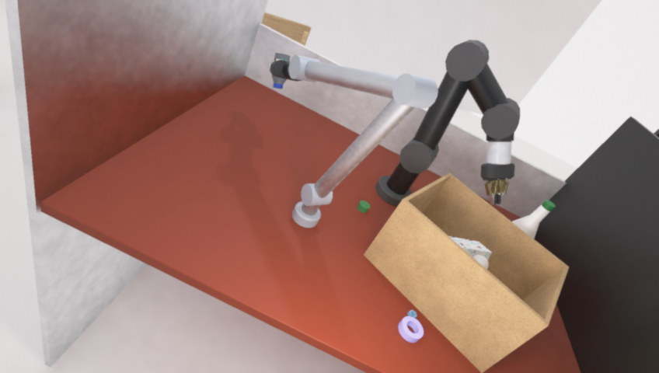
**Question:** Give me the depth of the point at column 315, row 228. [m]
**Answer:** 1.031 metres

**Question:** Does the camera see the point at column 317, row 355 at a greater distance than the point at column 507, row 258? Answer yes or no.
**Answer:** yes

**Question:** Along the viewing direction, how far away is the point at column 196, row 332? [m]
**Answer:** 1.427 metres

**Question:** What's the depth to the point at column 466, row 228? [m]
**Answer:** 1.124 metres

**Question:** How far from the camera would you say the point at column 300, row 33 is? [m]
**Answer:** 2.106 metres

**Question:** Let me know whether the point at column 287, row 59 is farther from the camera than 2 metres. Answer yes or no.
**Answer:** no

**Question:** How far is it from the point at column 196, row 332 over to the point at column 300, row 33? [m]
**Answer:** 1.633 metres

